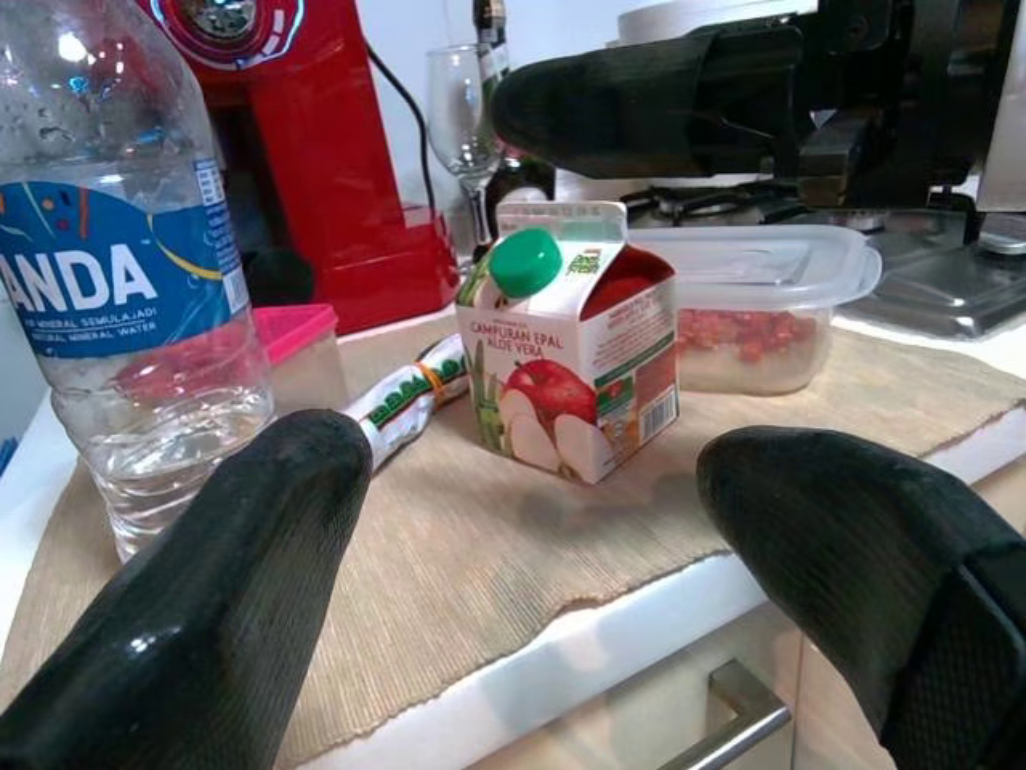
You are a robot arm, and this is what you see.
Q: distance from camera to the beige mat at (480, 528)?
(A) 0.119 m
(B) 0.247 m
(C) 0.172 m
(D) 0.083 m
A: B
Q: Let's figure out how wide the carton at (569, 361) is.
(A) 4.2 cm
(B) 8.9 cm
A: B
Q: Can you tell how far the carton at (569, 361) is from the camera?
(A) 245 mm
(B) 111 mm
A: A
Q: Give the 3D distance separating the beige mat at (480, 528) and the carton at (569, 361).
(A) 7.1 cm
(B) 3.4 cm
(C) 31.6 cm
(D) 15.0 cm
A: A
